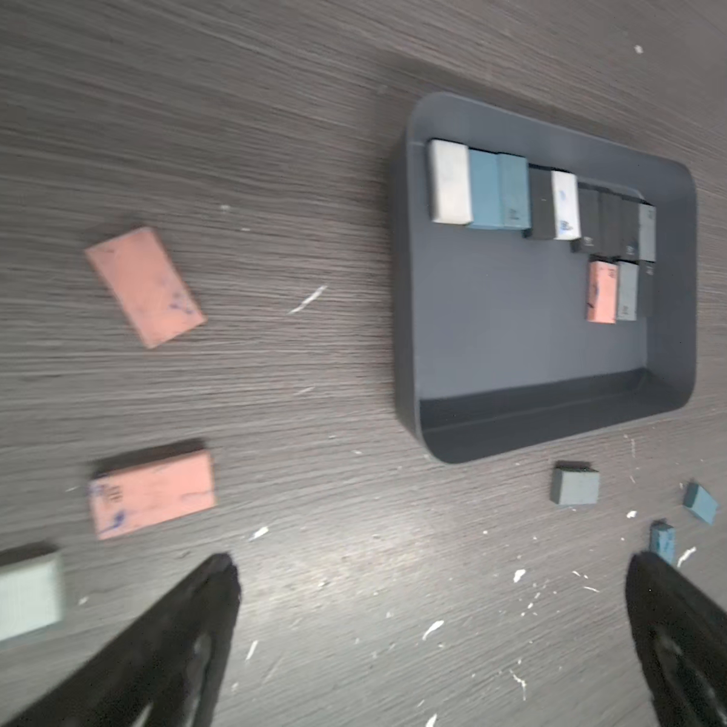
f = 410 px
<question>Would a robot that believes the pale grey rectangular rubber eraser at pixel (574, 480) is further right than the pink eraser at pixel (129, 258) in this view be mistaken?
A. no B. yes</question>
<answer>A. no</answer>
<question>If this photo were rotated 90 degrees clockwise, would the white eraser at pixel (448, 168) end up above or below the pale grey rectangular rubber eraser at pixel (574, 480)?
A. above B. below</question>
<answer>A. above</answer>
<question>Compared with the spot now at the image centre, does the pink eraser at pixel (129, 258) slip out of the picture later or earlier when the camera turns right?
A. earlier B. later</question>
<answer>A. earlier</answer>
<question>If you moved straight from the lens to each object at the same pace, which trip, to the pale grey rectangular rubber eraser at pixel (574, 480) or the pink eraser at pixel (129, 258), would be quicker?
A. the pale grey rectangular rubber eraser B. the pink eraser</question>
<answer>B. the pink eraser</answer>
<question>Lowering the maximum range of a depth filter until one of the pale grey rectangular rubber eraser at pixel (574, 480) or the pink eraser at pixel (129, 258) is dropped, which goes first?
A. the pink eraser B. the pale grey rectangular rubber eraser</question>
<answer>B. the pale grey rectangular rubber eraser</answer>
